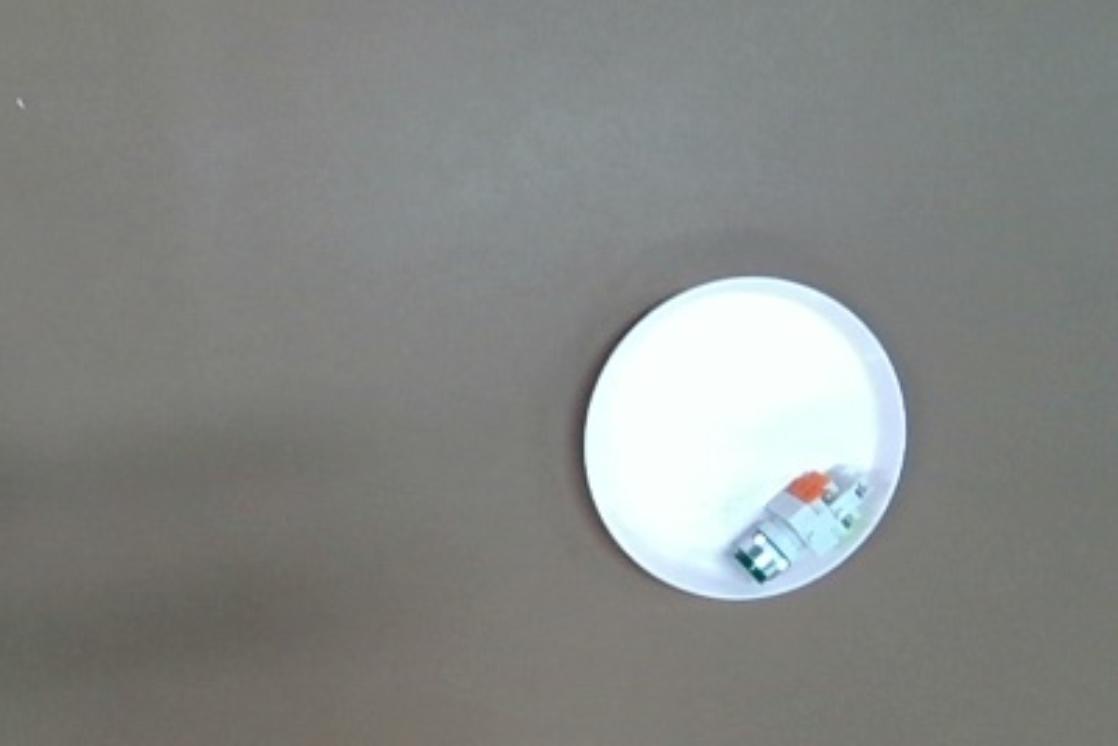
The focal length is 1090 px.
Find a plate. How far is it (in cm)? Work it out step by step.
Location: (708, 392)
Edges: (582, 438), (906, 438)
Span in pixels = 906 - 582 = 324 px
Physical span: about 18.8 cm
Depth = focal length * physical span / span in pixels = 1090 * 18.8 / 324 = 63.2 cm
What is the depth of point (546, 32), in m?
0.59
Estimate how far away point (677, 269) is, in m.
0.62
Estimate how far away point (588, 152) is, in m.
0.60
